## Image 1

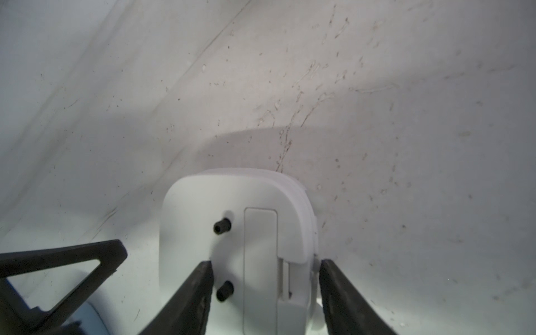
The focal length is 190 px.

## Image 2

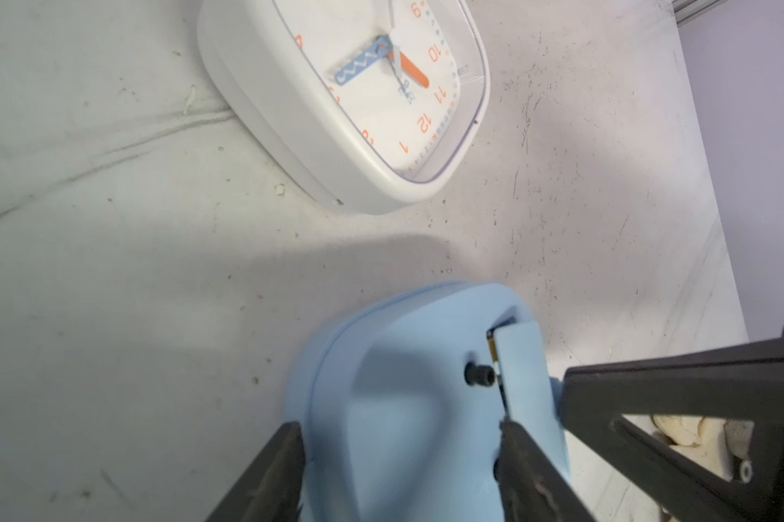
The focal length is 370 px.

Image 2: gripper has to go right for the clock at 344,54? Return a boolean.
false
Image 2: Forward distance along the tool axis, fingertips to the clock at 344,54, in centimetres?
6.4 centimetres
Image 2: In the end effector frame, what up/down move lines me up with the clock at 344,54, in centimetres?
up by 8.3 centimetres
